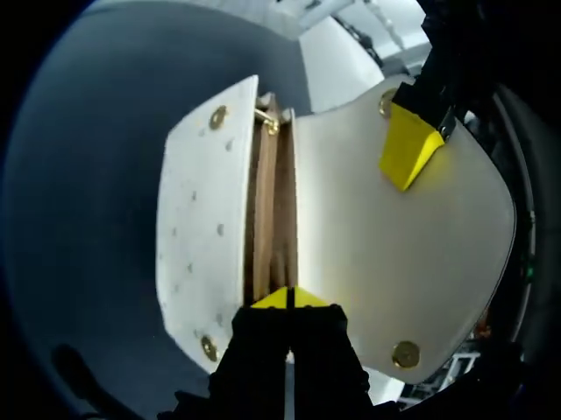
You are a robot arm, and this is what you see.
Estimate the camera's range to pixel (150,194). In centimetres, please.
Roughly 16 cm
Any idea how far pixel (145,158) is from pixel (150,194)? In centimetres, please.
Roughly 4 cm
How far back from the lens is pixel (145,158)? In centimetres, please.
Roughly 16 cm
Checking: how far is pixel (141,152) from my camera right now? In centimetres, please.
Roughly 15 cm
